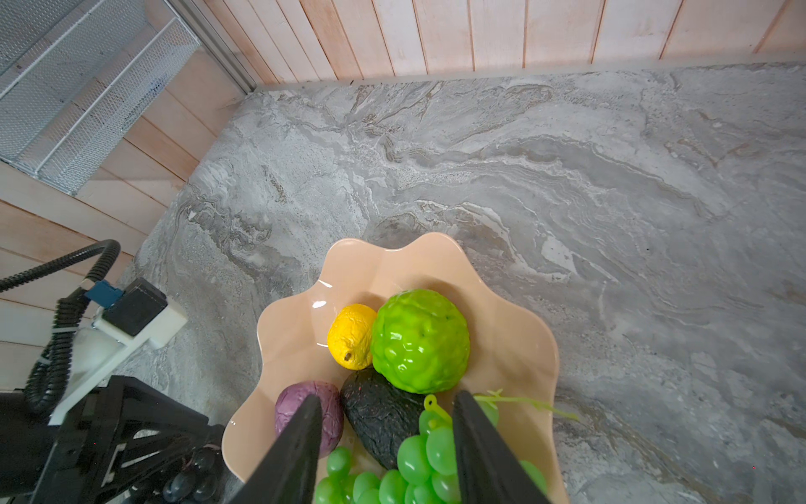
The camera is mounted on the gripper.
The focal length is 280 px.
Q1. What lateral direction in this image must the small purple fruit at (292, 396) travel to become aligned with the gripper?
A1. right

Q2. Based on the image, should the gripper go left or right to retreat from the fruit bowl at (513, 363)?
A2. left

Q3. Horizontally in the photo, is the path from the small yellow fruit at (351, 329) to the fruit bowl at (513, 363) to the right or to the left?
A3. right

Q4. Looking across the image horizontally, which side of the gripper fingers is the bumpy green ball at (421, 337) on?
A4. right

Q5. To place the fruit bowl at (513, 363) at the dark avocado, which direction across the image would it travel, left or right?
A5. left

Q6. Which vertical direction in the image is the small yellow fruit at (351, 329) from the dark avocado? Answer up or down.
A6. up

